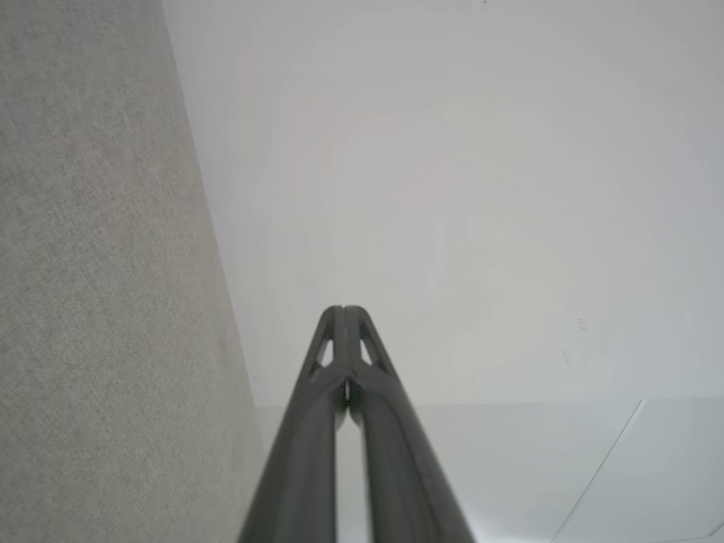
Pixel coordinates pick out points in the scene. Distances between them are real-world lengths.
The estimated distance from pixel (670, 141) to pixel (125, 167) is 55.2cm.
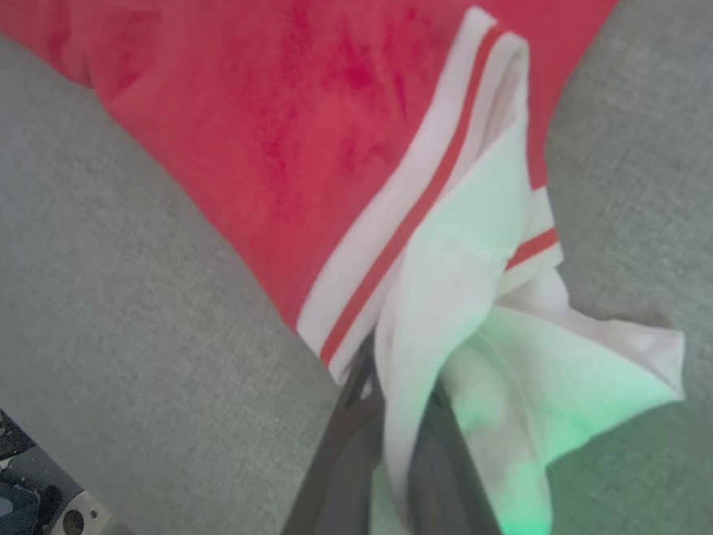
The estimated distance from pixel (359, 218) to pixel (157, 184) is 7.6cm.
